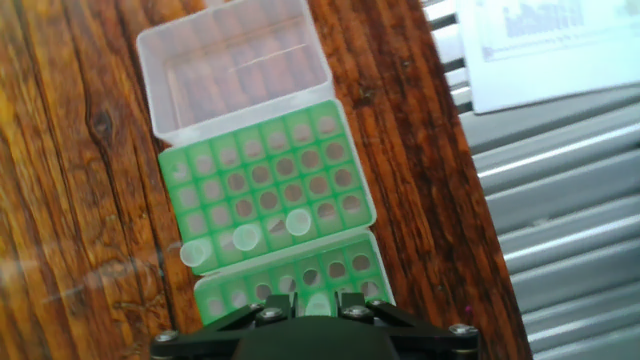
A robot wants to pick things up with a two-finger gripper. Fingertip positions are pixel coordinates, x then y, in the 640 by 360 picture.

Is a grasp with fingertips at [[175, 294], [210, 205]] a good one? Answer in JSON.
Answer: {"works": true}

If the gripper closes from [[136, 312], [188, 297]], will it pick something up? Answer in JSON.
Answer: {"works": false, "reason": "misses"}

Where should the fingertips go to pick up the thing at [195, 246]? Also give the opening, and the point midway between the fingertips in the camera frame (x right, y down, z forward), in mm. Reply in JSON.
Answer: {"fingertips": [[172, 260], [224, 247]], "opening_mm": 34, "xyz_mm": [-78, 49, 285]}

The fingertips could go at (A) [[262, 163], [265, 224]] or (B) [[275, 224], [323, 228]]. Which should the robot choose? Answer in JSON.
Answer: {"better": "B", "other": "misses"}

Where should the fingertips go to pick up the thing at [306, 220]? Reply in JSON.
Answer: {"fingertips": [[270, 221], [329, 220]]}

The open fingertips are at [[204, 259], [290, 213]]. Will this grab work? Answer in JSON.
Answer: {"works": false, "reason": "blocked"}

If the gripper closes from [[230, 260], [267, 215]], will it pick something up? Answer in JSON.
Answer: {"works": true}

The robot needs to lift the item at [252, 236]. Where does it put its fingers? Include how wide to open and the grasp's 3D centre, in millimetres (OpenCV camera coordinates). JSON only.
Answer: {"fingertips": [[231, 212], [263, 261]], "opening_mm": 37, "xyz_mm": [-48, 38, 285]}

